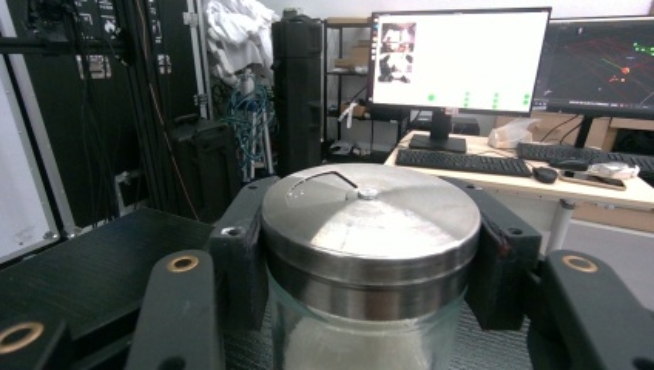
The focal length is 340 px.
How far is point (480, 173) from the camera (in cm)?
108.8
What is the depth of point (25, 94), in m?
1.422
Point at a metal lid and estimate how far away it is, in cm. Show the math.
Location: (370, 225)
Edges: (267, 241), (475, 241)
Size in the image = 475 - 267 = 208 px
Actual size: about 4.5 cm
Distance = focal length * actual size / size in the image = 340 * 4.5 / 208 = 7.4 cm
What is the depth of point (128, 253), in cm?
23.3
